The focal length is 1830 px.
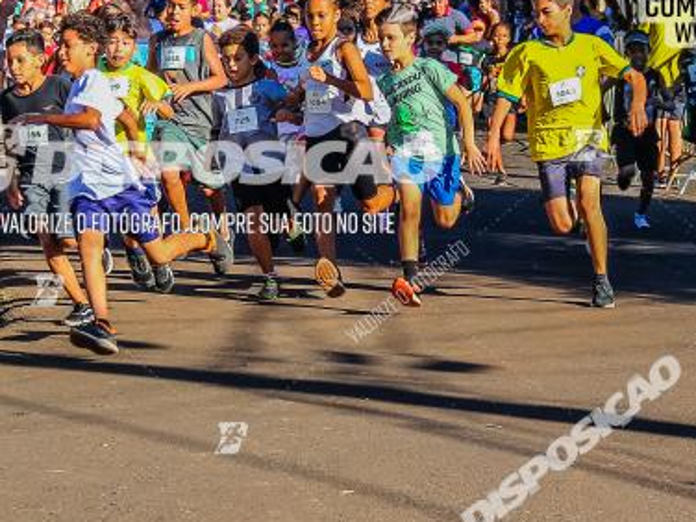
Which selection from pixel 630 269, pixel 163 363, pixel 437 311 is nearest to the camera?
pixel 163 363

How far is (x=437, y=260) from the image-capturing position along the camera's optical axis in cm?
1364

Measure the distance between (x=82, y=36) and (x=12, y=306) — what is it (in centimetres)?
221

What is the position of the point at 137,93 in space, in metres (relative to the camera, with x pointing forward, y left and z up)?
(10.27, 1.19, 0.95)

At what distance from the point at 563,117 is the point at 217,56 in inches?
92.9

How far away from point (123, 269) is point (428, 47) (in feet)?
20.5

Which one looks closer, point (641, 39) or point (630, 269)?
point (630, 269)

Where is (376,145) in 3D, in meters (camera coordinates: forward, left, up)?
(11.97, -0.19, 0.75)

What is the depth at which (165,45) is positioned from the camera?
12895mm

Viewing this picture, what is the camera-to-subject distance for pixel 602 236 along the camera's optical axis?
11641 mm

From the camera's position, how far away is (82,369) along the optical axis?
9.06 m

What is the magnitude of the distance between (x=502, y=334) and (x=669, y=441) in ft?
9.47

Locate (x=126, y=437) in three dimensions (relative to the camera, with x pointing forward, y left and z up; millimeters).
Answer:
(7384, 893, -715)

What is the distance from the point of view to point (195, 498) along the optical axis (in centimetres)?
635

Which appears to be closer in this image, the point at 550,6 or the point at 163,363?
the point at 163,363

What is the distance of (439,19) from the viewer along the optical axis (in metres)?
19.7

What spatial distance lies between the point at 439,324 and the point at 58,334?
2.23m

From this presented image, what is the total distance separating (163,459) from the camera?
22.9ft

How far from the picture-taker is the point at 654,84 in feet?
61.2

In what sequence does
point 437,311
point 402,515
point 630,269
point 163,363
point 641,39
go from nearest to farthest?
point 402,515, point 163,363, point 437,311, point 630,269, point 641,39

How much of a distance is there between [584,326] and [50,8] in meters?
19.4

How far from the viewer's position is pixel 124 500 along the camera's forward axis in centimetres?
630

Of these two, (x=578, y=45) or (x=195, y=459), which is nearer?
(x=195, y=459)
